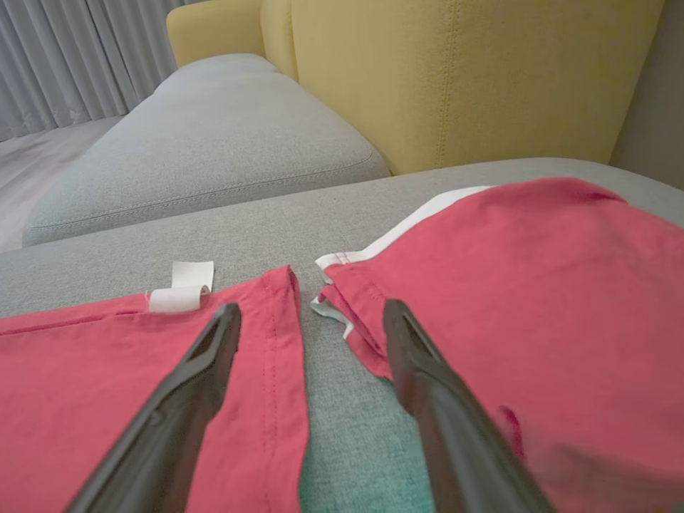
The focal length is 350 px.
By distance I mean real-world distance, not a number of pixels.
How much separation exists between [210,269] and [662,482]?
8.59 inches

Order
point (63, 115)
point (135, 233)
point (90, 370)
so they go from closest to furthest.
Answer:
point (90, 370) → point (135, 233) → point (63, 115)

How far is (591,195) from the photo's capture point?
8.33 inches

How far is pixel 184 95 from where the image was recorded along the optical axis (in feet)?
3.295

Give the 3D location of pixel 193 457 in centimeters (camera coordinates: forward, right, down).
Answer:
(6.7, -3.1, 4.1)

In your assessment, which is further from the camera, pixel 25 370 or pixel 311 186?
pixel 311 186

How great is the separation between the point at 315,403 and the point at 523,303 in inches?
3.66

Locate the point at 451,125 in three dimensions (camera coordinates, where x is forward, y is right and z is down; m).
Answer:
(0.474, 0.137, -0.165)

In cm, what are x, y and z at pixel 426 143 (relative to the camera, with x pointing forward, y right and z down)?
(50.4, 11.3, -15.2)

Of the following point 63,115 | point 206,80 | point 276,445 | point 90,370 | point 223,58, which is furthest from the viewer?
point 63,115

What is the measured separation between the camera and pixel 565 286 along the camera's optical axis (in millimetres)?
151

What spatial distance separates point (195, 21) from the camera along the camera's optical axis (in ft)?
7.349

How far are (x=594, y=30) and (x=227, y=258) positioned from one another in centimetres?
49.4

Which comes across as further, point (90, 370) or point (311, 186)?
point (311, 186)

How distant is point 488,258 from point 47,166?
2552 mm

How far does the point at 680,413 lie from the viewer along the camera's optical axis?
0.348 feet

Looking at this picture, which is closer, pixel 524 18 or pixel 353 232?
pixel 353 232

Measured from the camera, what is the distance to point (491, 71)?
43.6 cm

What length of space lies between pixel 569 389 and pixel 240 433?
0.114 m

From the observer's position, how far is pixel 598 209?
0.201 meters

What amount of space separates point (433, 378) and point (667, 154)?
1.947ft

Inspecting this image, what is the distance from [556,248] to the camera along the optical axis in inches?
6.69

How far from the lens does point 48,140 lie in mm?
2527
